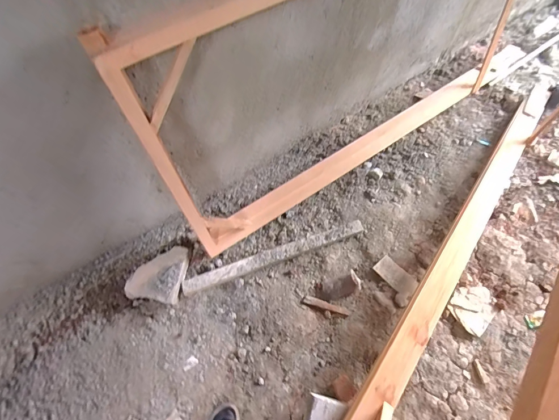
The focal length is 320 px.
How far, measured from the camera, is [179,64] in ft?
2.71

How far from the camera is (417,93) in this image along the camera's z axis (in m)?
1.85

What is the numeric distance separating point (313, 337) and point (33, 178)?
3.653ft

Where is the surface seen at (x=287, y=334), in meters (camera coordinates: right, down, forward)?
(0.032, 0.488, 1.257)

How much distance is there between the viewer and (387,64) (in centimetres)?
159.6

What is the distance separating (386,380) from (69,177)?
4.069 ft

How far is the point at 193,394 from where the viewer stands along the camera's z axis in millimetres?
1152

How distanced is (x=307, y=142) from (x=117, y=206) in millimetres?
920

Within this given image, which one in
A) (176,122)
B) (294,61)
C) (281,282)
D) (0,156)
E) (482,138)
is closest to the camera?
(0,156)

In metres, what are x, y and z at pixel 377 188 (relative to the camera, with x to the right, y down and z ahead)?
(0.476, -0.104, 1.562)

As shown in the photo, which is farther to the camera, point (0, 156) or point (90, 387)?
point (90, 387)

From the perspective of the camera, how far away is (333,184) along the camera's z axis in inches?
61.49

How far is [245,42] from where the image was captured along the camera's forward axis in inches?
39.72

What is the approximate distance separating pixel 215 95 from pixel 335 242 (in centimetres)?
80.5

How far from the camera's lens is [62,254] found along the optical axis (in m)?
1.22

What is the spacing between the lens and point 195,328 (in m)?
1.27

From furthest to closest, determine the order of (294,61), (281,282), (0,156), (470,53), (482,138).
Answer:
(470,53) → (482,138) → (281,282) → (294,61) → (0,156)

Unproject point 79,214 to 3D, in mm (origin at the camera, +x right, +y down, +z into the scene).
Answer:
(-737, 16, 1179)

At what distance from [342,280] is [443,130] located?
1.04 m

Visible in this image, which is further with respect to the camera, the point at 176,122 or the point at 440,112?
the point at 440,112

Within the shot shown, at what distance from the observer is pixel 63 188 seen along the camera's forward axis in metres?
1.08

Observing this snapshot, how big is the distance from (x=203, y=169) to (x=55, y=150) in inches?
20.33

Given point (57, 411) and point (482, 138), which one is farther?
point (482, 138)
